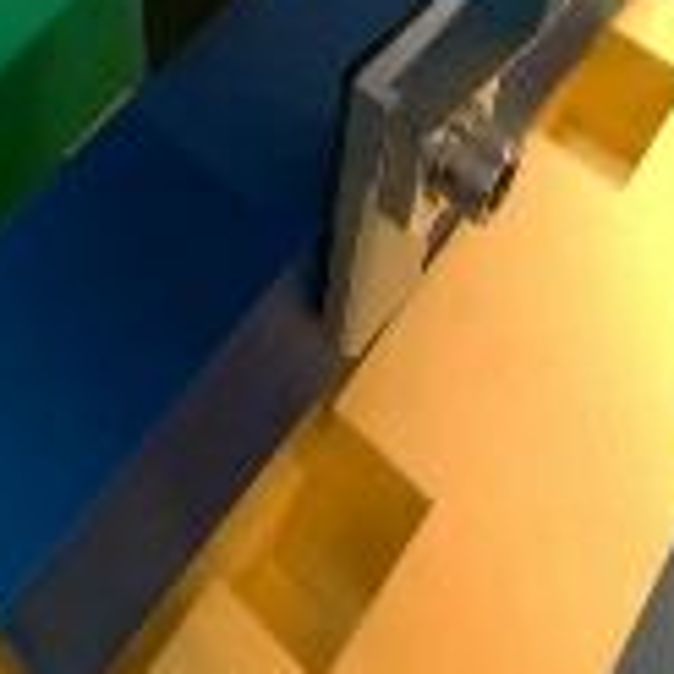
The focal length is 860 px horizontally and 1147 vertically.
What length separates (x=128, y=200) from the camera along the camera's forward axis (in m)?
0.125

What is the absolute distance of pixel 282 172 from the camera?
0.425ft

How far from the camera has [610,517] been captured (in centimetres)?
15.8

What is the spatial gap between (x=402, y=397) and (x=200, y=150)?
2.19 inches

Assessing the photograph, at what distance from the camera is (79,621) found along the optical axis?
0.377 feet

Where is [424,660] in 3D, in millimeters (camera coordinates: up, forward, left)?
(-40, 144, -14)

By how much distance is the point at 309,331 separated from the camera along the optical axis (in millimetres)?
138

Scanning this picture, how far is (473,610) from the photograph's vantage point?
148 mm

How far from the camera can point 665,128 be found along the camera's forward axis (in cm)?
19.7

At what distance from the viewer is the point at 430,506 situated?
157 millimetres

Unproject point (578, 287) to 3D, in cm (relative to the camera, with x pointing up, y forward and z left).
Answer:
(0.7, 17.7, -4.7)

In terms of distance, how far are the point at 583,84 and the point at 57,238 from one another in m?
0.146

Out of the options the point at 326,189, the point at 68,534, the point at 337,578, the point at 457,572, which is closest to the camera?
the point at 68,534

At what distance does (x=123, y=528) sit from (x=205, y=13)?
6.9cm

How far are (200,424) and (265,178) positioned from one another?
0.098 feet

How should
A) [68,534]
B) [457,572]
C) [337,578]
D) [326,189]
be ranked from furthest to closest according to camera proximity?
[337,578] > [457,572] > [326,189] > [68,534]

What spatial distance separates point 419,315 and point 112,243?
70 mm

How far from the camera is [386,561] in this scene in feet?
0.584

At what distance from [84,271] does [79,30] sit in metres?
0.065

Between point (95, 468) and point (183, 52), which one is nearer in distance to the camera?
point (95, 468)

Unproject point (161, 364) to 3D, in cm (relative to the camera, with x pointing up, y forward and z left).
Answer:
(-0.3, 11.4, 2.4)

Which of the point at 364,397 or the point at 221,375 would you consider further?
the point at 364,397

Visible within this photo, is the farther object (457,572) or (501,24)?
(457,572)
